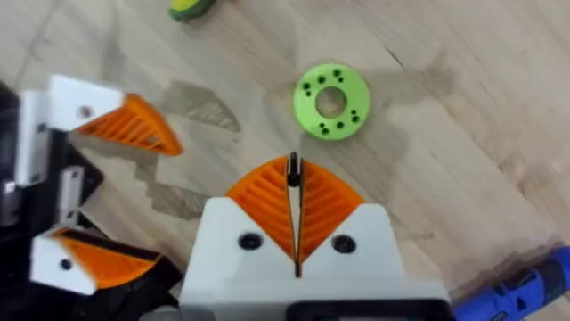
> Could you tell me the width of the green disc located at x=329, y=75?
8.8 centimetres, roughly.
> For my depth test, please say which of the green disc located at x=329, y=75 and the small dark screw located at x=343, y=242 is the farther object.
My answer is the green disc.
